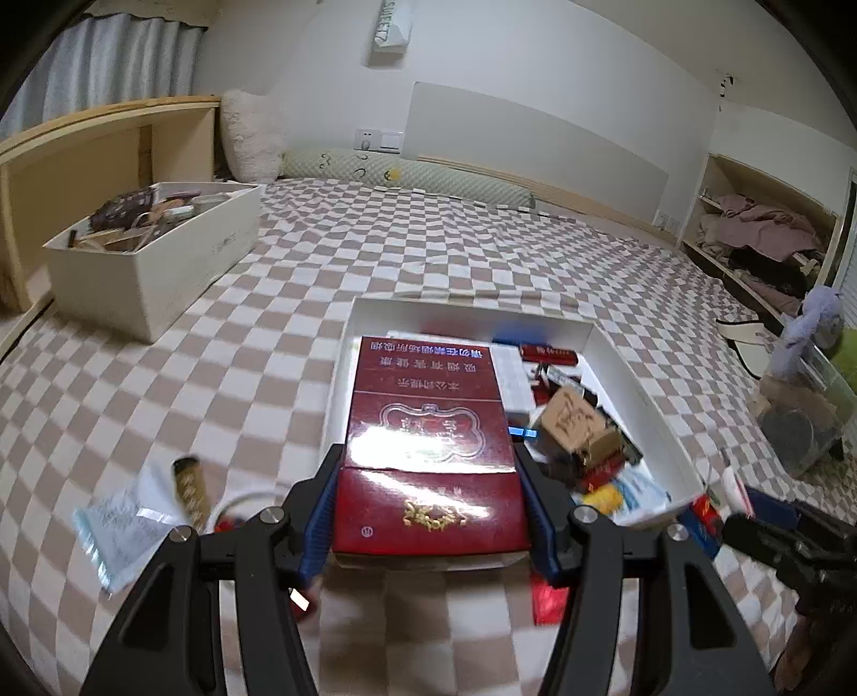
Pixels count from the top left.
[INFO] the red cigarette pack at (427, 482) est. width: 5.4 cm.
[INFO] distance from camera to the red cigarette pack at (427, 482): 9.3 cm.
